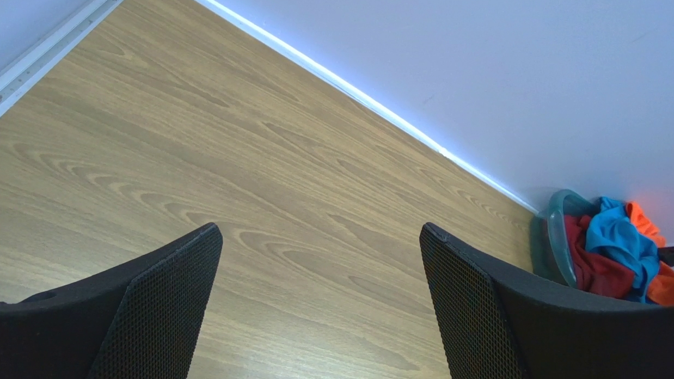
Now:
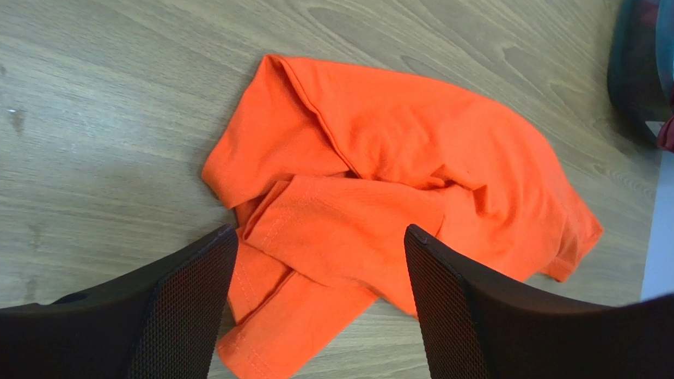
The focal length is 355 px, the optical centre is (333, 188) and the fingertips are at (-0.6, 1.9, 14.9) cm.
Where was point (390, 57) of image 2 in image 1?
[340, 277]
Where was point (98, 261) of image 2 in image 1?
out of view
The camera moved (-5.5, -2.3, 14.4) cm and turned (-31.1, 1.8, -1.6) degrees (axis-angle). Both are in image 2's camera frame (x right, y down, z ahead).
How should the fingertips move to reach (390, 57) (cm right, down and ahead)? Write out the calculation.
In image 1: (340, 277)
Lens distortion: small
With the camera's turn undone = (340, 277) rotated by (31.1, -1.8, 1.6) degrees = (329, 79)
Shift in x = 329 - 390 = -61 px
Pixels from centre = 329 - 333 = -4 px
Depth = (focal length * move right - pixels from centre * move ahead) / shift = (355 * (-5.5) - (-4) * 14.4) / (-61) = (-1952.5 - (-57.6)) / (-61) = -1894.9 / (-61) = 31.1 cm
Right of the camera = (x - centre x) * depth / focal length = (390 - 333) * 31.1 / 355 = 5.0 cm
Down from the camera = (y - centre y) * depth / focal length = (57 - 188) * 31.1 / 355 = -11.5 cm
From the fingertips = (right, down, depth) - fingertips = (5.0, -11.5, 31.1) - (-0.6, 1.9, 14.9) = (5.6, -13.4, 16.2) cm
Is that point where the fingertips would close? no
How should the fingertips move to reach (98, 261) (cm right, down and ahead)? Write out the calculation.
In image 1: out of view, so can't triangulate
Depth by eye ~ 20.3 cm
Right of the camera ~ -13.6 cm
Down from the camera ~ 4.2 cm
From the fingertips = (right, down, depth) - fingertips = (-13.6, 4.2, 20.3) - (-0.6, 1.9, 14.9) = (-13.0, 2.3, 5.4) cm
Is that point where the fingertips would close? no
